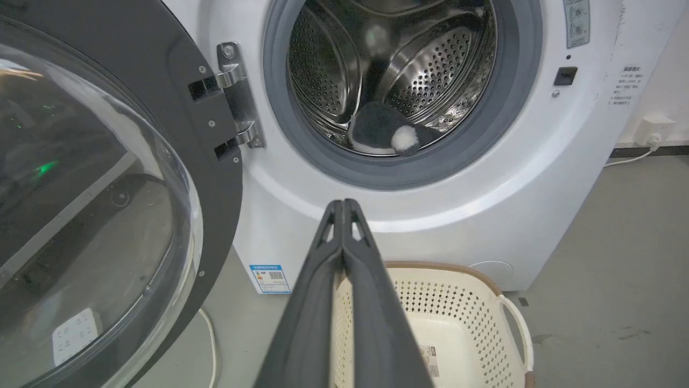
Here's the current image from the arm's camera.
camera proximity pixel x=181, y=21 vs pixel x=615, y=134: pixel x=181, y=21
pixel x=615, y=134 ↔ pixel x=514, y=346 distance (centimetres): 33.2
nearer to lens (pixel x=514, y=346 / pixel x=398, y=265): pixel x=514, y=346
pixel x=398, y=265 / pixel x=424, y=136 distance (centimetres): 24.9
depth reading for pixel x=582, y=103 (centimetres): 32.1
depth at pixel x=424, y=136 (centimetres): 48.6
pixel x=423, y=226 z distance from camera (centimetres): 45.3
